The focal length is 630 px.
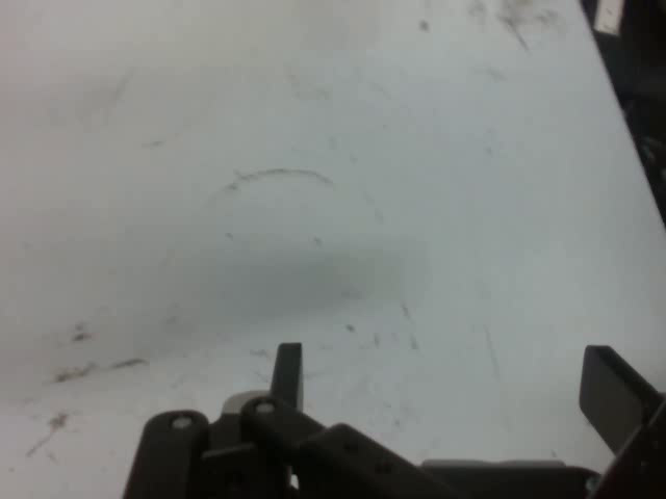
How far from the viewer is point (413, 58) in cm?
34.2

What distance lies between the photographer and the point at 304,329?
1.058 feet

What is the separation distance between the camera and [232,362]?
319 millimetres

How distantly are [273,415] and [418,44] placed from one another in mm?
268

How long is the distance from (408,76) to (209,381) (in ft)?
0.628

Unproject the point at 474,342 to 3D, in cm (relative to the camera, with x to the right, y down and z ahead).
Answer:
(7.2, 4.8, 32.4)

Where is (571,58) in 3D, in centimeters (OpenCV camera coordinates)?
(12.8, -10.3, 34.2)

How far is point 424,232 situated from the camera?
1.086 ft

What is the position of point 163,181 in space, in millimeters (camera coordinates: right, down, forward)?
(-89, -36, 333)

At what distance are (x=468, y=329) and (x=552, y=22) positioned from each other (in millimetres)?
173

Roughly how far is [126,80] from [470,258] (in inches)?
8.14

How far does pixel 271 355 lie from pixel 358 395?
4.9 cm

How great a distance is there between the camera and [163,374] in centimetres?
31.7

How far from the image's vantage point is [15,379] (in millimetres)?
316

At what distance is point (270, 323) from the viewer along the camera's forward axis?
322 mm

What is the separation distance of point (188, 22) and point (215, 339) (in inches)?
6.78

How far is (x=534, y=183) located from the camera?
33.4cm

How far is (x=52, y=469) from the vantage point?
0.311 meters
